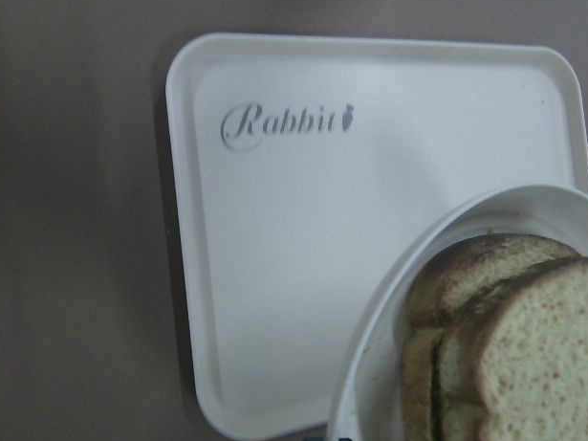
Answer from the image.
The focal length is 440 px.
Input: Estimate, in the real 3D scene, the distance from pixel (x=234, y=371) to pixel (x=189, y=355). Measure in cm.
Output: ~2.7 centimetres
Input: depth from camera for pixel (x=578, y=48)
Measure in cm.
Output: ~35.9 centimetres
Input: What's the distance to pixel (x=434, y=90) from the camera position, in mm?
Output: ~310 millimetres
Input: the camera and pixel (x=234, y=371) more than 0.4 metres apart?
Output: no
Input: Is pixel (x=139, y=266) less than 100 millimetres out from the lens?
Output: no
